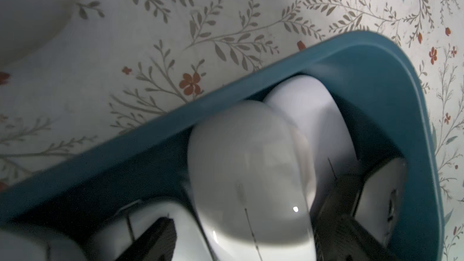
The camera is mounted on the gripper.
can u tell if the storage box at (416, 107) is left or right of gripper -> Right
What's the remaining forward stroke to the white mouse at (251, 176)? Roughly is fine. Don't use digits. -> Eight millimetres
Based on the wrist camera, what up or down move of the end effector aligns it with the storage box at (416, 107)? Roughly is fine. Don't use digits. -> Up: forty-two millimetres
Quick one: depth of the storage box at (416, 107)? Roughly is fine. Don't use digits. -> One hundred seven millimetres
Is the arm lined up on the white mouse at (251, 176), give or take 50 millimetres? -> Yes
